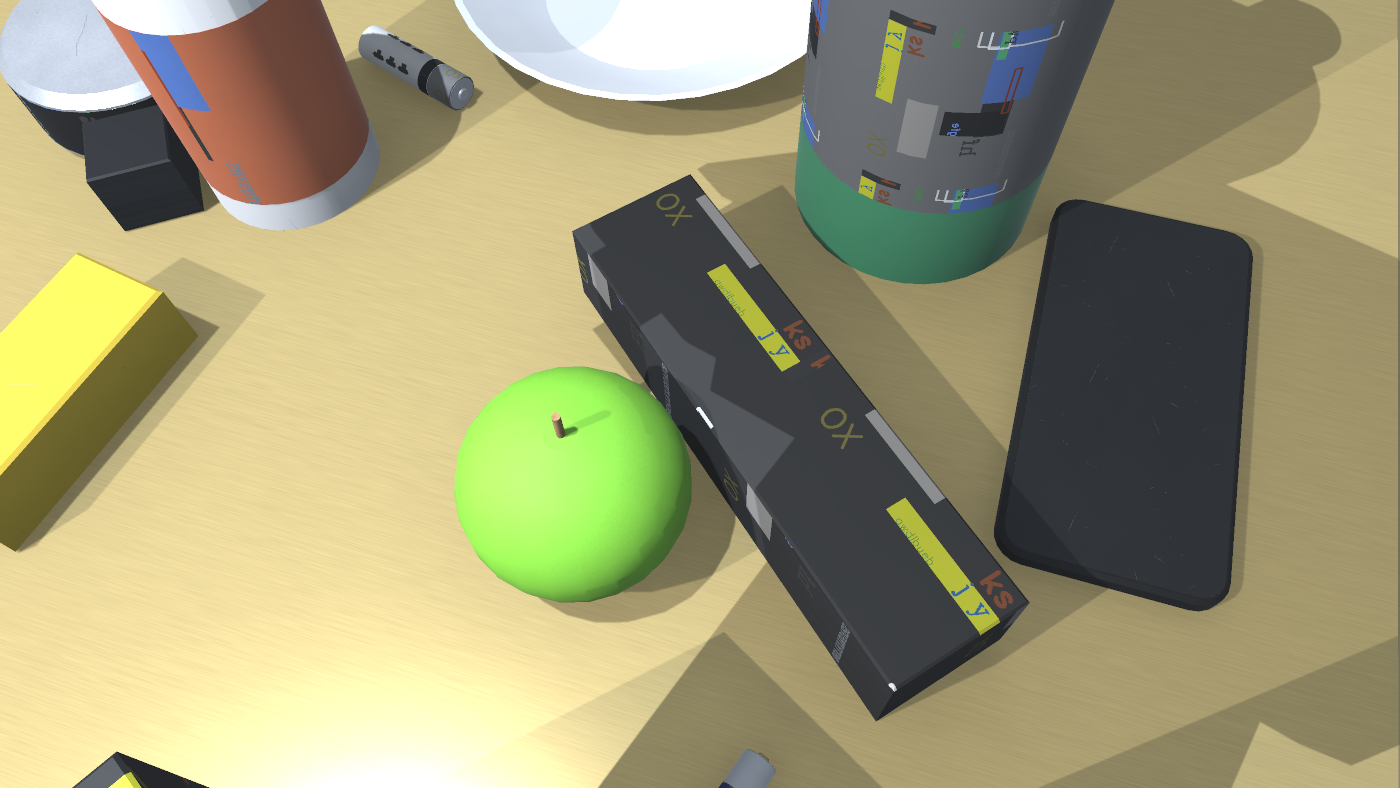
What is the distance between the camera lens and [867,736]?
306mm

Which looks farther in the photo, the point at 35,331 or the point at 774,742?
the point at 35,331

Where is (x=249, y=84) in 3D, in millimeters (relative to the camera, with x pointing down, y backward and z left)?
(-98, -338, 143)

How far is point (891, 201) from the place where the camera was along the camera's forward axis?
347mm

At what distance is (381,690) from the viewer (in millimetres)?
315

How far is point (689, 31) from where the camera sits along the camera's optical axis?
17.33 inches

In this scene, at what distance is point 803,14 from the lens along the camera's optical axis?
0.430m

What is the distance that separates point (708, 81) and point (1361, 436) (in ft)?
0.849

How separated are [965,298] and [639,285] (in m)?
0.120

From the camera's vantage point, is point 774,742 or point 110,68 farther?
point 110,68

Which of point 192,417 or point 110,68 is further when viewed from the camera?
point 110,68

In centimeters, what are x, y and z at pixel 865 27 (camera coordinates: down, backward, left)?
(-10.2, -29.7, -4.6)

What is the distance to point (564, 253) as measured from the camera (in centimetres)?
39.1

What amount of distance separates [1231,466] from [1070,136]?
14.8 cm

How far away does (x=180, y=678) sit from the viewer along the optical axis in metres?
0.317

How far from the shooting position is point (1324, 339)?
36.8 centimetres

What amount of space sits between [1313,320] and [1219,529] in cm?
9.8
